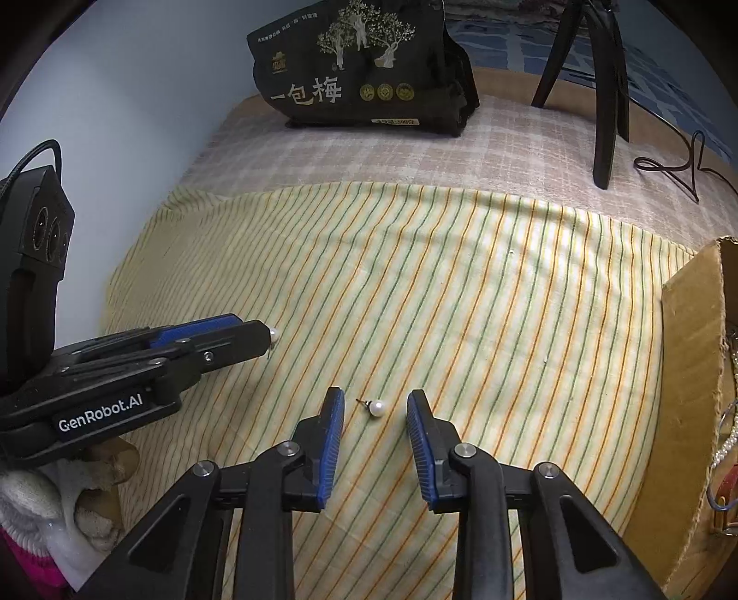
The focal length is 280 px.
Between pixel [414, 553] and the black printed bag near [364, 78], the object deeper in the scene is the black printed bag near [364, 78].
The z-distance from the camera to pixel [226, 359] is 5 inches.
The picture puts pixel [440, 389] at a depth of 5 inches.
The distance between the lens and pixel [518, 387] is 5 inches.
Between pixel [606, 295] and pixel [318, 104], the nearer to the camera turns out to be pixel [606, 295].
